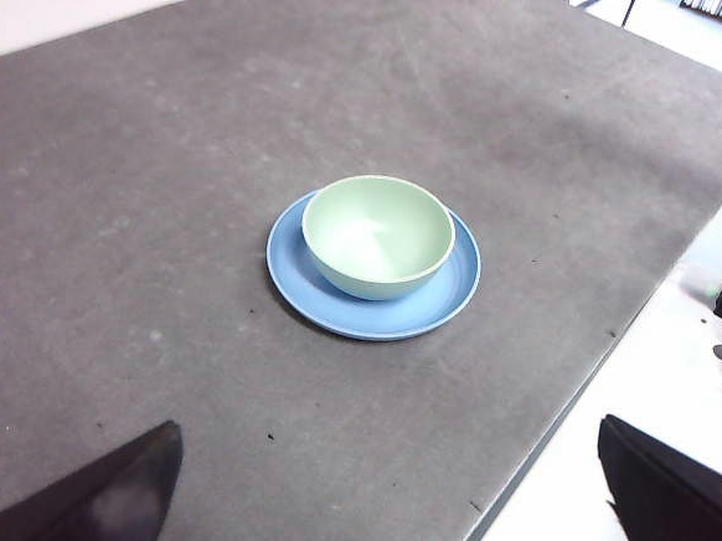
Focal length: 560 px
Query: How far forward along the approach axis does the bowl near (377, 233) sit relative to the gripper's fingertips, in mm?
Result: Roughly 441 mm
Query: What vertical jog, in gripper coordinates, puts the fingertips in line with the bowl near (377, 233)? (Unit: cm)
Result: Down by 6.4 cm
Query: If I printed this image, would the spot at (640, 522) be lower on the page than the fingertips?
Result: Yes
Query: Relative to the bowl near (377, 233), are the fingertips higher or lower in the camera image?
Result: Lower
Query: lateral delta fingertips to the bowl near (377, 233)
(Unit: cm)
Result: Left by 1.6 cm
